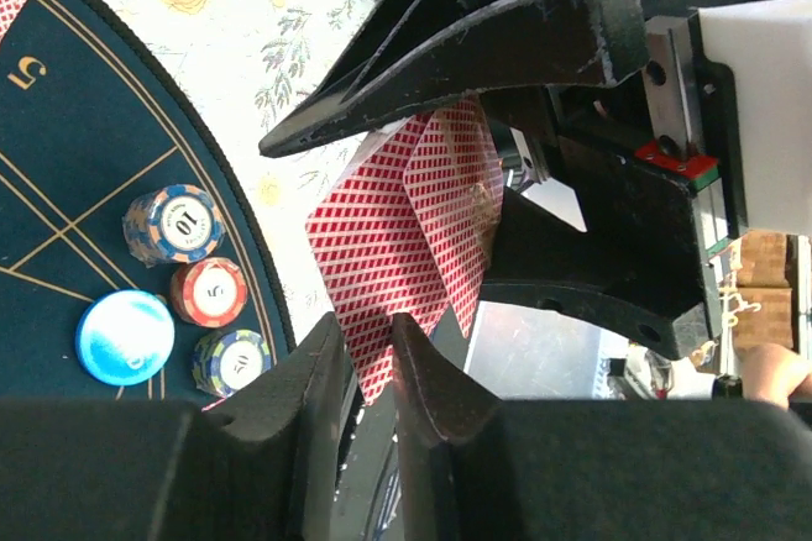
gap fingertips the blue disc (cm)	18.1
